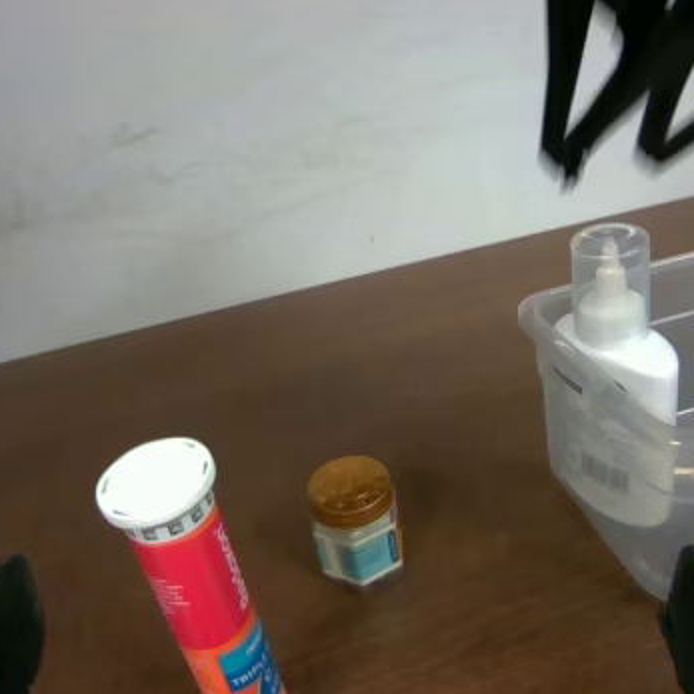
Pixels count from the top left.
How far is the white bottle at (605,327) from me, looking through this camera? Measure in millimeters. 261 mm or so.
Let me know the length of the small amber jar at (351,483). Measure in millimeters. Roughly 60 mm.
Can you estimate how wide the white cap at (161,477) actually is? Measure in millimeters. I'd say 31 mm.
